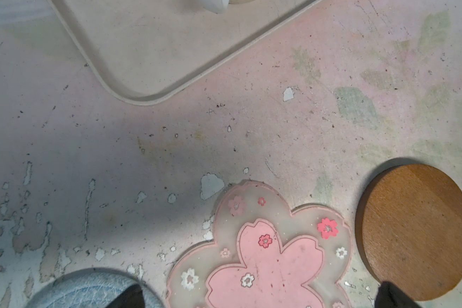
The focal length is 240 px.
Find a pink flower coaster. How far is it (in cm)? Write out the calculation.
Location: (254, 291)
Edge pixels: (176, 264), (348, 264)
Size in the image = 348 - 176 = 172 px
Actual size ≈ 14.5 cm
Distance from the camera = focal length · actual size / size in the image = 240 · 14.5 / 172 = 20.2 cm
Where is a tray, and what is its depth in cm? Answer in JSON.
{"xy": [151, 42], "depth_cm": 19.5}
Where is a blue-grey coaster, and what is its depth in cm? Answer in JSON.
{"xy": [71, 300], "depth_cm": 17.0}
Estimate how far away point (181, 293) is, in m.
0.185
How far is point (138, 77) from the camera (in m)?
0.192
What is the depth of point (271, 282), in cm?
19.6
